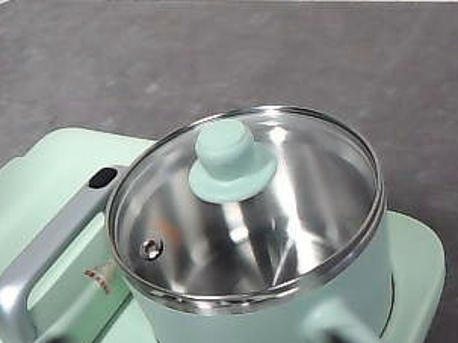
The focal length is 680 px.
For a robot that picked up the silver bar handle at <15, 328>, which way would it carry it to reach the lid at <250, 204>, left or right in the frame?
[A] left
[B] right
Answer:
B
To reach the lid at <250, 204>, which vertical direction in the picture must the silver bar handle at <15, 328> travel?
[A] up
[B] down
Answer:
A
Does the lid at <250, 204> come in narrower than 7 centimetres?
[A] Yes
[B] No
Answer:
B
